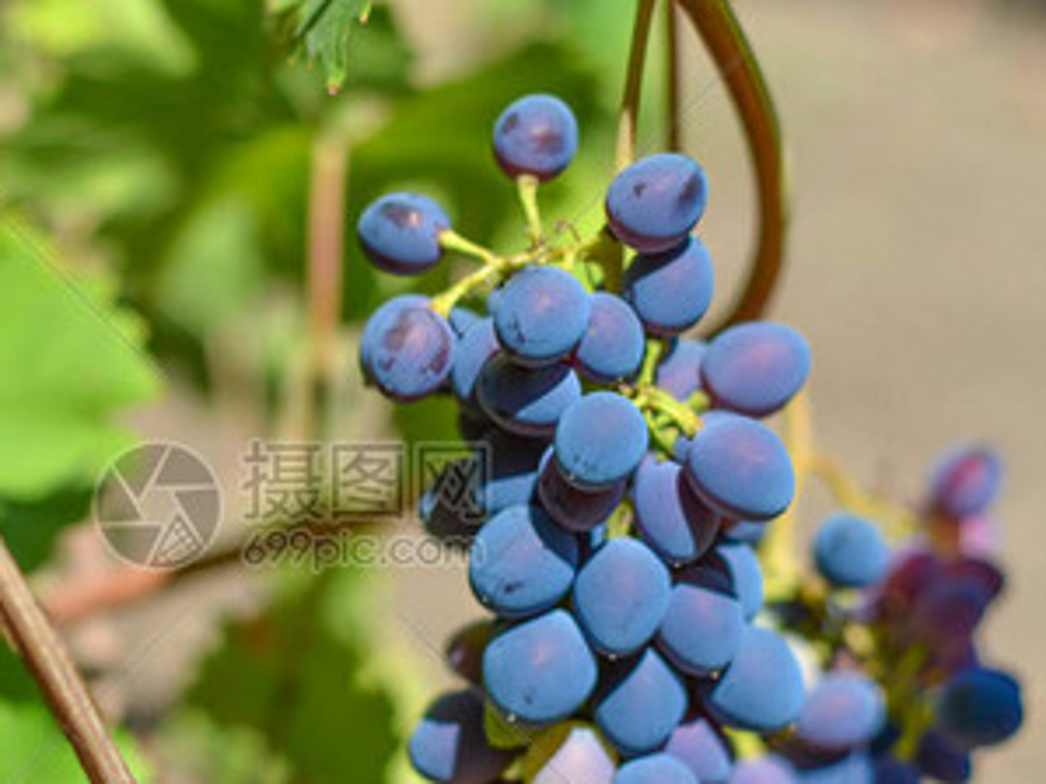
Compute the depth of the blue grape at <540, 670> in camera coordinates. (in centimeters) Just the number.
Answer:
44.5
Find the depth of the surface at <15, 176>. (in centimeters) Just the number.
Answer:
70.7
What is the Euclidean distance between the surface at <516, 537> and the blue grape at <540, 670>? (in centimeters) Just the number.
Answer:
2.2
